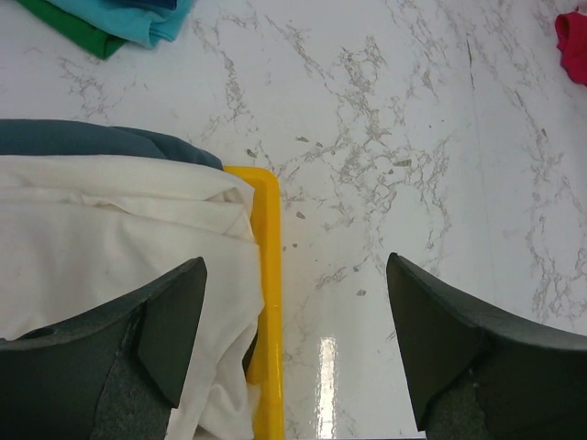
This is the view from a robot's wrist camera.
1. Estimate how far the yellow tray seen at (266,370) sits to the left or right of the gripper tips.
left 2.4 cm
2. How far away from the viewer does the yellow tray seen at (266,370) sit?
28.7 cm
